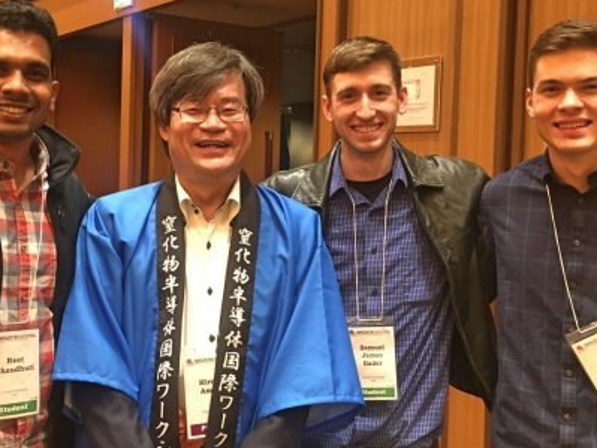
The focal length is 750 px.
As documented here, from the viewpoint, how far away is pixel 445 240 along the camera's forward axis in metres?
1.87

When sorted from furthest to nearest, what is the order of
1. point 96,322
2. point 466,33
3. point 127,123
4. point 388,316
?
point 127,123, point 466,33, point 388,316, point 96,322

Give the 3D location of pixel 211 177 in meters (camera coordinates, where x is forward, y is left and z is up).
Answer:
(1.59, 0.19, 0.10)

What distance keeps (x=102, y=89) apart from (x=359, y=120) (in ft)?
16.3

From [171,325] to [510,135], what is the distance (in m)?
1.79

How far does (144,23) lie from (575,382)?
403 cm

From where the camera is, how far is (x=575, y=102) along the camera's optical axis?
1.61 meters

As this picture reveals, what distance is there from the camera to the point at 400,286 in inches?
72.9

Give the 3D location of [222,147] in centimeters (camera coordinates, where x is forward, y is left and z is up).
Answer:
(159, 16, 16)

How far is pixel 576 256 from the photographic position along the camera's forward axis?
1.66m

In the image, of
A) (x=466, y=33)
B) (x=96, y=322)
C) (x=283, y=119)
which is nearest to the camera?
(x=96, y=322)

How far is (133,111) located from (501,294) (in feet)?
12.1

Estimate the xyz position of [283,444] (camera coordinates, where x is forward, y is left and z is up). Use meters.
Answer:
(1.50, 0.03, -0.44)

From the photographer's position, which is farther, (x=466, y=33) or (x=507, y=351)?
(x=466, y=33)

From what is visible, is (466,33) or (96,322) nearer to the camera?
(96,322)

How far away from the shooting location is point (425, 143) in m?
3.09

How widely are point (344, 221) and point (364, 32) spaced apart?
66.5 inches

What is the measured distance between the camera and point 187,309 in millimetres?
1535

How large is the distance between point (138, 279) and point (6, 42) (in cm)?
62

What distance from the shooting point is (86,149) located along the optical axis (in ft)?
20.5

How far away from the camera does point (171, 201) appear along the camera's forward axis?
5.25ft

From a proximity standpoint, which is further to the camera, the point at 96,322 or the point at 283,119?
the point at 283,119

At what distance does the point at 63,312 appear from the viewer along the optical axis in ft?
5.42
